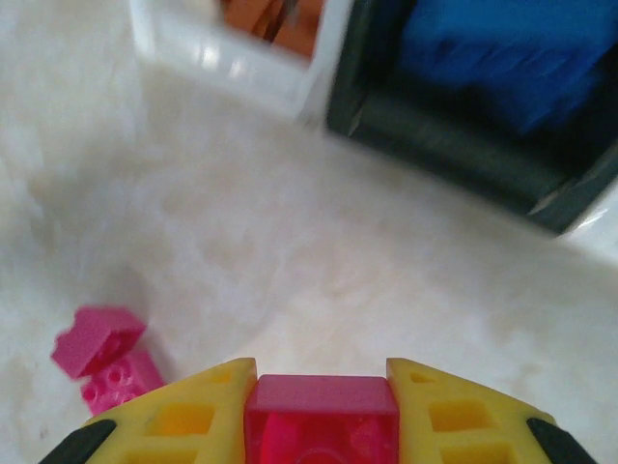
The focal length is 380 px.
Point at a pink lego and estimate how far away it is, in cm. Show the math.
Location: (320, 425)
Opposite edges: (244, 419), (398, 419)
Span in pixels = 398 − 244 = 154 px
Physical span ≈ 2.6 cm
Depth = focal length × physical span / span in pixels = 380 × 2.6 / 154 = 6.4 cm
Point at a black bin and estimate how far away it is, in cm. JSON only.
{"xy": [435, 145], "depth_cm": 17.0}
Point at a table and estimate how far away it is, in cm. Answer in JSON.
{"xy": [319, 242], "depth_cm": 21.0}
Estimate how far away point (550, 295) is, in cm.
18.8
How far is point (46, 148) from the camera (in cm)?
24.9
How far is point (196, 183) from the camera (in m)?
0.228
